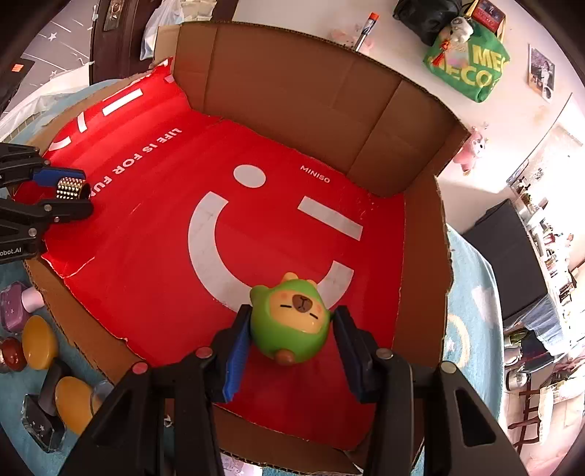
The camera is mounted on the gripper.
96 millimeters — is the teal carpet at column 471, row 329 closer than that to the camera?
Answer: No
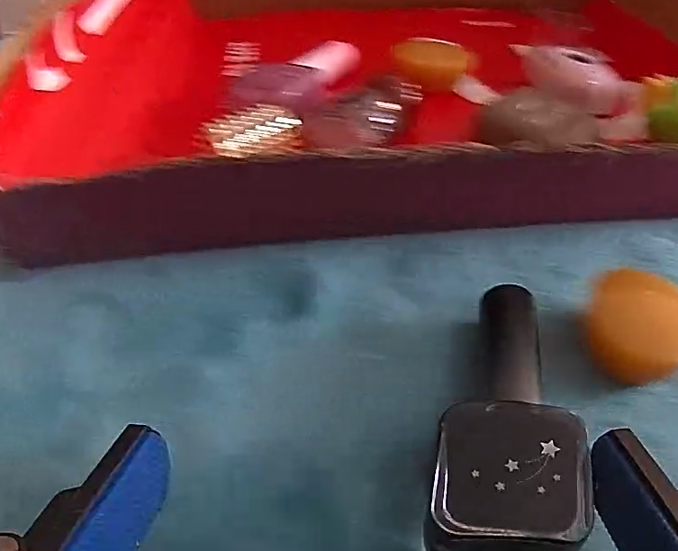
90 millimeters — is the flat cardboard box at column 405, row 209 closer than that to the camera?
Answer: No
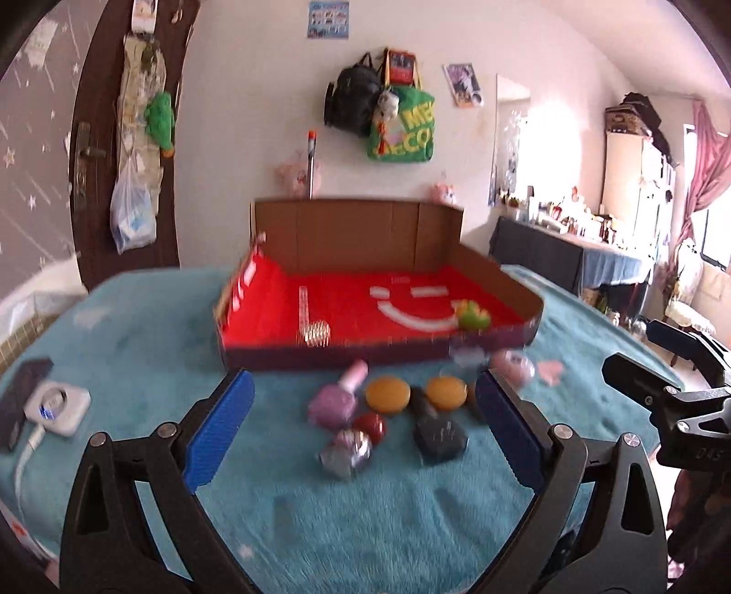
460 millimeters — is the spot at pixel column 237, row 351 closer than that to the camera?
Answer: Yes
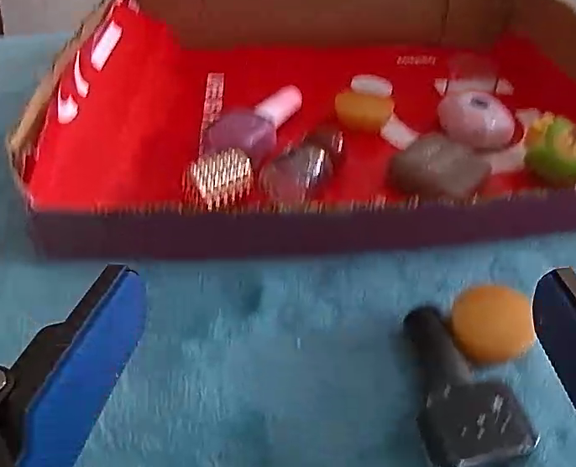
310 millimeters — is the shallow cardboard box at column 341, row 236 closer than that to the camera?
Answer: Yes
